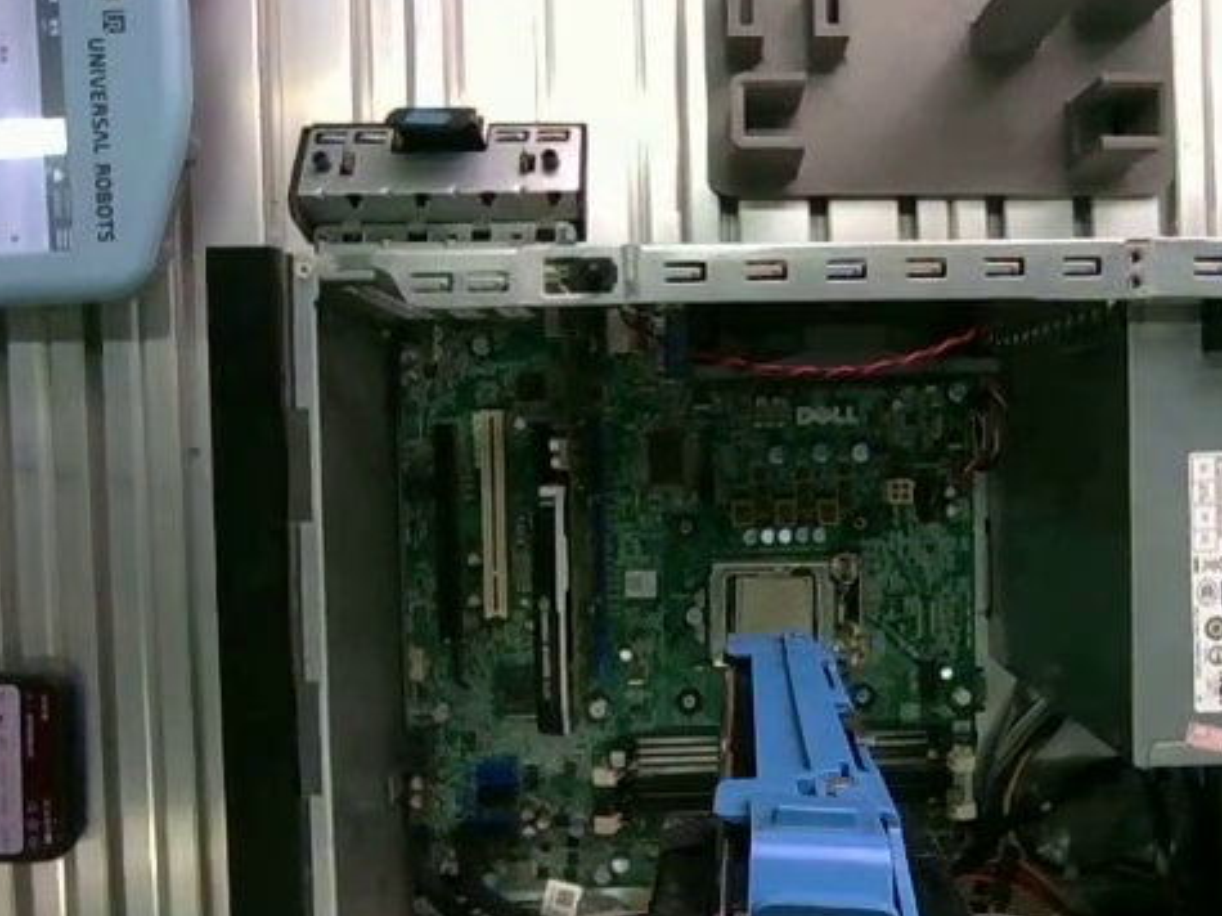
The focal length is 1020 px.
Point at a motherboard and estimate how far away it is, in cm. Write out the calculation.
Pixel: (618, 505)
Edge pixels: (404, 621), (975, 604)
Span in the image = √((975 − 404)² + (621 − 604)²) = 571 px
Real span ≈ 24.3 cm
Distance = focal length × real span / span in the image = 1020 × 24.3 / 571 = 43.4 cm
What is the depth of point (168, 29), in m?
0.40
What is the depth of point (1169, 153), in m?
0.45
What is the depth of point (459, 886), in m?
0.40
